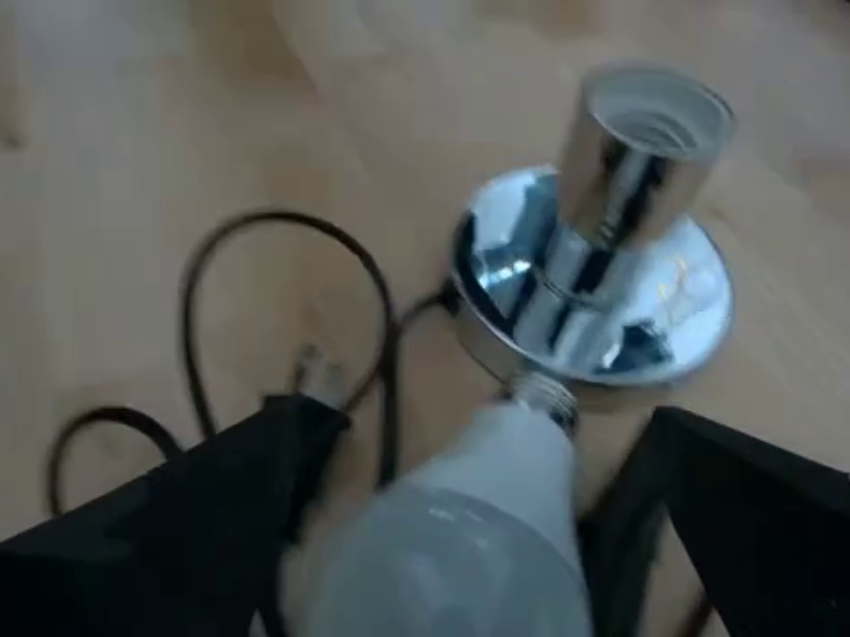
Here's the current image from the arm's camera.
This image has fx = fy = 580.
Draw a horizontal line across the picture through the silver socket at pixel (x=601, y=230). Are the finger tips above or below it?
Below.
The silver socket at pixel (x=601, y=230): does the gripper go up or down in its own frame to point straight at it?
Up.
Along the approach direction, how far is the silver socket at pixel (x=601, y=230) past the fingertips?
Roughly 72 millimeters.
